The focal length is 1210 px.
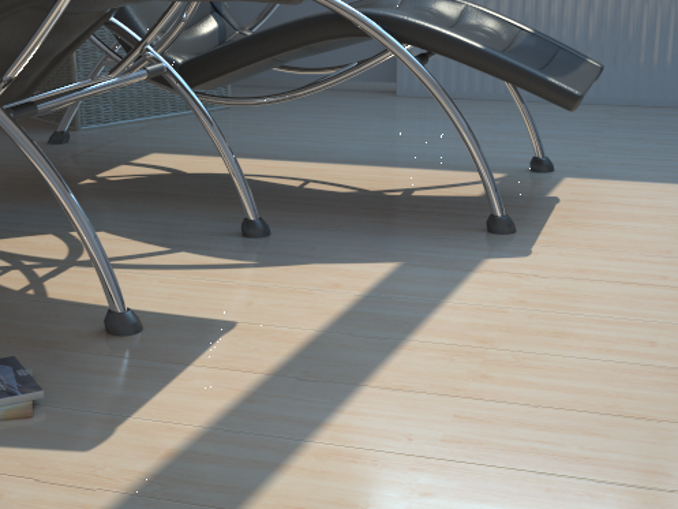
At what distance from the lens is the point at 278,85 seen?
5565 mm

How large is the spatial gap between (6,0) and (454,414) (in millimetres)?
1171

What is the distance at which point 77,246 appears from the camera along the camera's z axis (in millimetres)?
3019

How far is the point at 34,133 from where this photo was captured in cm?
451

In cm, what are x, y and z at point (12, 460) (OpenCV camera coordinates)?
(-51, 32, 185)

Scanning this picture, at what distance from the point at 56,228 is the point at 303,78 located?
8.26 feet

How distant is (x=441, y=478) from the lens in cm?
180

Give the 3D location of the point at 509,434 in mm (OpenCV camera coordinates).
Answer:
(274, 290, 1952)

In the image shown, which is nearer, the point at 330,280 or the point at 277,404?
the point at 277,404

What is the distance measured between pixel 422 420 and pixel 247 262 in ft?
3.22

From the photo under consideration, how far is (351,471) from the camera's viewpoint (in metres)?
1.82

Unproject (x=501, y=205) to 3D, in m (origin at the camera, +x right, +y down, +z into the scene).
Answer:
(0.42, -0.13, 3.13)

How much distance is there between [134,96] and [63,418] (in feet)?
9.38

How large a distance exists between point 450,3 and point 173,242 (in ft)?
3.88

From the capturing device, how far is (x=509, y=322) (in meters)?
2.47

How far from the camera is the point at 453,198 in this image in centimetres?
350

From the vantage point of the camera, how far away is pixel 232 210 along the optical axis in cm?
336

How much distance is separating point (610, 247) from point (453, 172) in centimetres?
91

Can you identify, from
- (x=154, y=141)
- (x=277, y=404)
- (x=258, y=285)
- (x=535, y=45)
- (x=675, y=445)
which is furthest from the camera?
(x=154, y=141)

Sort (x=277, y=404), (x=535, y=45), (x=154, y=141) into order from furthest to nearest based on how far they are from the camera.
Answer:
(x=154, y=141), (x=535, y=45), (x=277, y=404)

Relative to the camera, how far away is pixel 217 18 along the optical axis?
387cm

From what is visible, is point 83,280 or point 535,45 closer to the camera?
point 83,280

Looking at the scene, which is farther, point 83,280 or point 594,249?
point 594,249
